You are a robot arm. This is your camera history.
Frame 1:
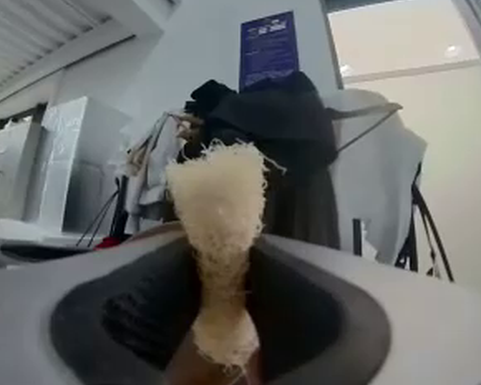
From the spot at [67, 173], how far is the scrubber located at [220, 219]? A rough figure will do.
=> 1228 mm
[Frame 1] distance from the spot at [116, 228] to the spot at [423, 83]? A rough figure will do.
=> 1689 mm
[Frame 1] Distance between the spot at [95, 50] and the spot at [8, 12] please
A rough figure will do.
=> 1012 mm
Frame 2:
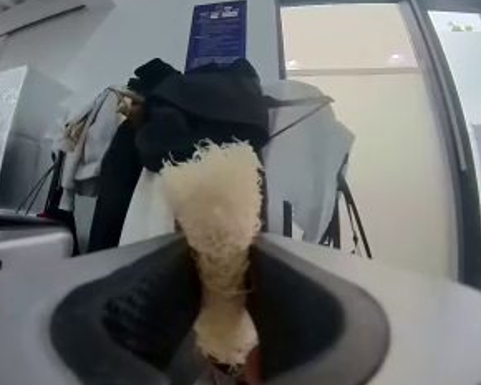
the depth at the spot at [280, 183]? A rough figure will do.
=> 759 mm
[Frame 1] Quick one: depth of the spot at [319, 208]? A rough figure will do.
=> 580 mm
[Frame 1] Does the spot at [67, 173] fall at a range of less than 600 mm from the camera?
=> No
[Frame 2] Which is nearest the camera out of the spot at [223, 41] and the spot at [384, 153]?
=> The spot at [223, 41]
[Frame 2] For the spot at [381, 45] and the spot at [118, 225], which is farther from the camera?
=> The spot at [381, 45]
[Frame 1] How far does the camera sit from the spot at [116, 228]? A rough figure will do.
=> 1002 mm
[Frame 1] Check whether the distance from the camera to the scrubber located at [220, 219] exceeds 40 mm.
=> Yes
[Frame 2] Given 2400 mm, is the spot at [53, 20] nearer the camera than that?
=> Yes
